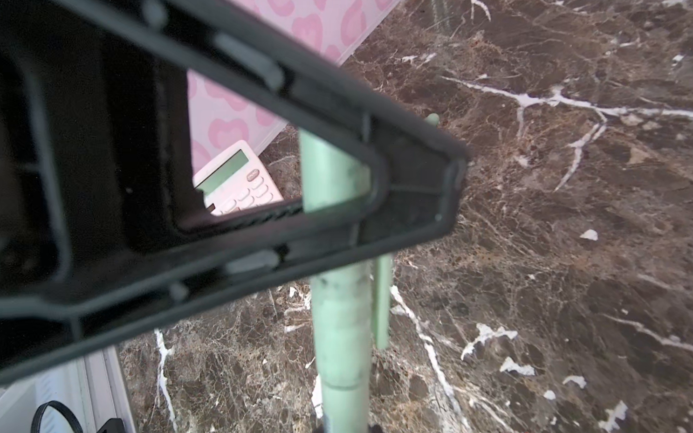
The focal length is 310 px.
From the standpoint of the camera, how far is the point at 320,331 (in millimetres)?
62

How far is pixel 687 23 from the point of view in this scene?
29.4 centimetres

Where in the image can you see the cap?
[381,299]

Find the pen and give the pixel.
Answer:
(344, 411)

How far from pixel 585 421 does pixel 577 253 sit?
108 mm

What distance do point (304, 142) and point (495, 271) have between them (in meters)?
0.246

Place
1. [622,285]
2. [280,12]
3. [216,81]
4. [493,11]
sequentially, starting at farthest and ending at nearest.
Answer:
1. [280,12]
2. [493,11]
3. [622,285]
4. [216,81]

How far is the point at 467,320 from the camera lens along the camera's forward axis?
0.245 metres

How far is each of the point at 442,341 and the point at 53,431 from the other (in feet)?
1.504

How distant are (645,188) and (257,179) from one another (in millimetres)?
366

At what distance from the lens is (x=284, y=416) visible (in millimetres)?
264

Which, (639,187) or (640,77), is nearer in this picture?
(639,187)

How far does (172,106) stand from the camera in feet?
0.228

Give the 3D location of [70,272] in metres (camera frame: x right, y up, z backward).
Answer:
(-0.042, -0.008, -0.047)

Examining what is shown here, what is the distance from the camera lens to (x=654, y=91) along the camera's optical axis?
0.276m

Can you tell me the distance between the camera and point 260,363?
297mm

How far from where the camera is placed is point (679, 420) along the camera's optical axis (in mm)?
178

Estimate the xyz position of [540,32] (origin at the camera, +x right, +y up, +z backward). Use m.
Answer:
(0.209, 0.183, -0.355)

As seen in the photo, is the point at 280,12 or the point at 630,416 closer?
the point at 630,416
